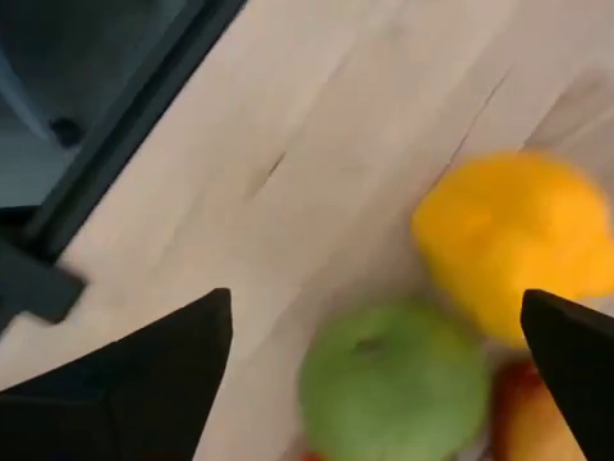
Operator: If this photo were rotated 90 degrees clockwise, would the green round fruit at [394, 377] be above or below the yellow pepper at [521, 243]?
Robot: above
Operator: Does nudging the yellow pepper at [521, 243] on its left side, as the camera sees it, move it closer or farther, relative to the green round fruit at [394, 377]?
Robot: farther
Operator: If you slide a sheet of paper down over the printed photo from its top edge, which of the yellow pepper at [521, 243] or the green round fruit at [394, 377] gets hidden first?
Robot: the yellow pepper
